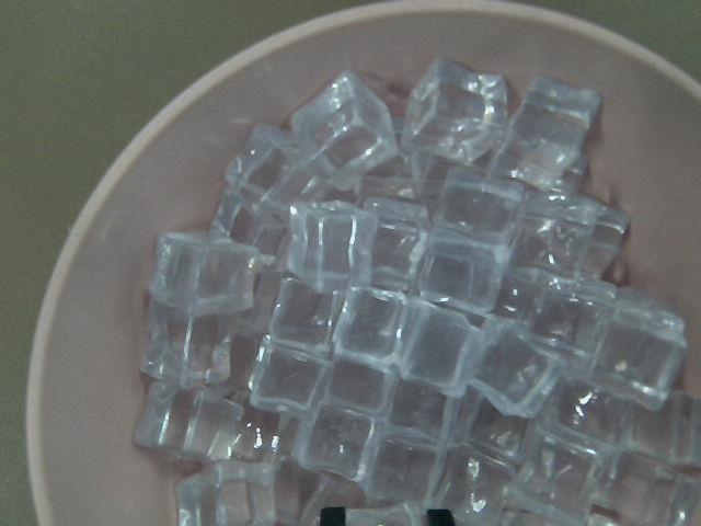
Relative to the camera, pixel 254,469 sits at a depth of 16.3 cm.
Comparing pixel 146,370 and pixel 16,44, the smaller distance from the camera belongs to pixel 146,370.
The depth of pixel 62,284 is 12.0 cm.
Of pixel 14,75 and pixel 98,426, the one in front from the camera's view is pixel 98,426.
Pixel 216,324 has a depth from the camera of 15.6 cm.
